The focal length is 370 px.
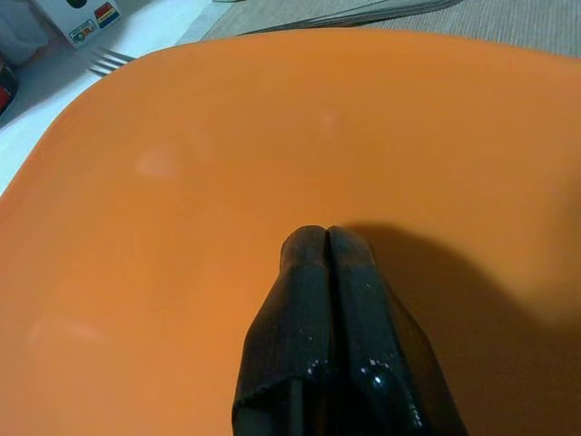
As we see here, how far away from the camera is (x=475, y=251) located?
94mm

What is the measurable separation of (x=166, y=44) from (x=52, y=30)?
0.100 m

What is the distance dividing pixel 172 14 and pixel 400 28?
17.2cm

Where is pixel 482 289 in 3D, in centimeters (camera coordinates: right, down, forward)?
(4.6, 1.8, 8.9)

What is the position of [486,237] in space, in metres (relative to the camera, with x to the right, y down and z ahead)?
(0.050, 0.006, 0.094)

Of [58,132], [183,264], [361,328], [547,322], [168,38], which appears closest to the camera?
[361,328]

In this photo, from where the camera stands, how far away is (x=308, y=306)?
65mm

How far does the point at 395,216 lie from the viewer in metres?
0.104

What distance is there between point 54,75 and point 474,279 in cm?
30.0

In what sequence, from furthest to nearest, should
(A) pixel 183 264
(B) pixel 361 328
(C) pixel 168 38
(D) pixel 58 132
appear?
1. (C) pixel 168 38
2. (D) pixel 58 132
3. (A) pixel 183 264
4. (B) pixel 361 328

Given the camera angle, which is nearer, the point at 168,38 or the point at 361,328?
the point at 361,328

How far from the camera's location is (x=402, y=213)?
104 millimetres

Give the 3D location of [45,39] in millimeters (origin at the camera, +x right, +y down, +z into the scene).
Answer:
(-182, -130, 269)

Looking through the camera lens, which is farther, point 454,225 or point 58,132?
point 58,132

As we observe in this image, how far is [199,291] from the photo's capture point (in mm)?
113

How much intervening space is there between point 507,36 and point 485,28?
11mm

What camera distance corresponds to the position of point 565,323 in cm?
8.0

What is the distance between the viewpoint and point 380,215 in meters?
0.106

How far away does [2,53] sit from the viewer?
0.869 ft

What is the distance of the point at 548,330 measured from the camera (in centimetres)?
8.0

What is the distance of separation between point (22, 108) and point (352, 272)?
27.9 cm

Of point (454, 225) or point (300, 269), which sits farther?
point (454, 225)

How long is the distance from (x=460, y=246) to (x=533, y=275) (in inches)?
0.68
